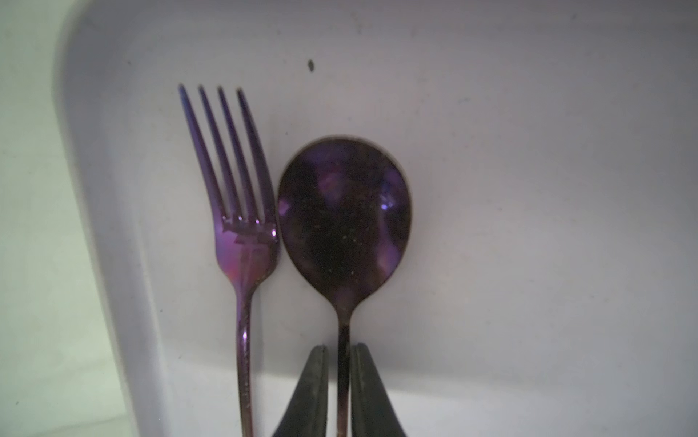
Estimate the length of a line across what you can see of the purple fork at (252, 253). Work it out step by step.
Actual size ≈ 2.4 cm
Opposite edges: (217, 260), (279, 248)
Size in pixels = √((279 − 217)² + (260 − 248)²) = 63 px
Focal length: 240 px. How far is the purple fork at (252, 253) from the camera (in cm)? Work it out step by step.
Depth = focal length × actual size ÷ size in pixels = 240 × 2.4 ÷ 63 = 9.1 cm
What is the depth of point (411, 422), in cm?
10.3
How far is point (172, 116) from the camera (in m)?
0.084
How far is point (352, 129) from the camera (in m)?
0.079
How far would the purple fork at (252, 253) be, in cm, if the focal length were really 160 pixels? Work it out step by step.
Depth = focal length × actual size ÷ size in pixels = 160 × 2.4 ÷ 63 = 6.1 cm
